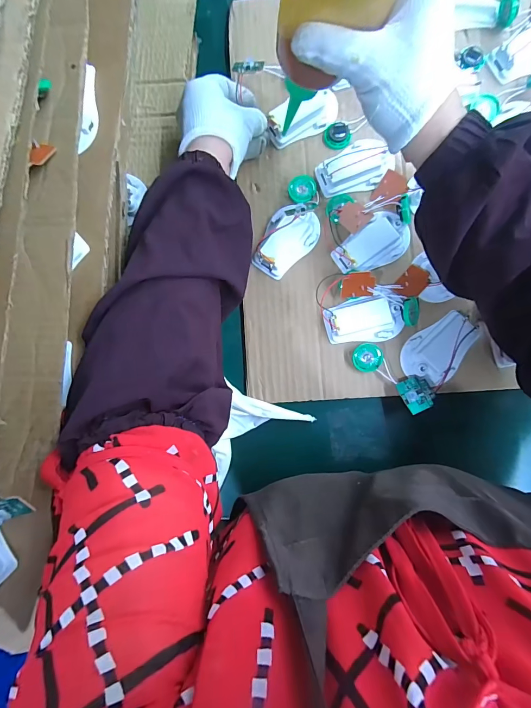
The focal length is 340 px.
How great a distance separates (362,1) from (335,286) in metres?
0.206

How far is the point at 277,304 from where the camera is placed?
356 mm

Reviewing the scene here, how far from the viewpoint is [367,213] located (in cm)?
33.9

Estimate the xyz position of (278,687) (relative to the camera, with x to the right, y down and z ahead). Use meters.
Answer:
(0.006, 0.140, 0.143)

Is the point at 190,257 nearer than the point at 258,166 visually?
Yes

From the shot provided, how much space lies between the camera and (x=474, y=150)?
21.6cm

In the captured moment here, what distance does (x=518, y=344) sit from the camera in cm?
26.4

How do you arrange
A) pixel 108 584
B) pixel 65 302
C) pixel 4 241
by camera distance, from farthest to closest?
pixel 65 302
pixel 4 241
pixel 108 584

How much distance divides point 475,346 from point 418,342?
0.057 m

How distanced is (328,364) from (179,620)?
246mm

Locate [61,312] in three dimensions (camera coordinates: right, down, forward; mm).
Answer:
(-140, -28, 232)

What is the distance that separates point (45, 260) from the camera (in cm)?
24.0

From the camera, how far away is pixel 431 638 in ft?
0.496

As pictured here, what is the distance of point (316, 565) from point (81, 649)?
118 millimetres

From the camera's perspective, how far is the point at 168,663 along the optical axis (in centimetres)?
14.6

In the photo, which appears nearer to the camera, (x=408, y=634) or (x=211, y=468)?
(x=408, y=634)

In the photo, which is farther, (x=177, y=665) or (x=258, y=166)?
(x=258, y=166)

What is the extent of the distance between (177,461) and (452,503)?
17.9 cm

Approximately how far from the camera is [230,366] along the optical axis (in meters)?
0.359

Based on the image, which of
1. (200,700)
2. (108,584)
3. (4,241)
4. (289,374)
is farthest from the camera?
(289,374)

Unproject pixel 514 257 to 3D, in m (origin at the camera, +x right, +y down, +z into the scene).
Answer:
(0.168, -0.065, 0.229)

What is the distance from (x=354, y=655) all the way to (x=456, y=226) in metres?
0.263

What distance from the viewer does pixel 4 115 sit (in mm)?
183
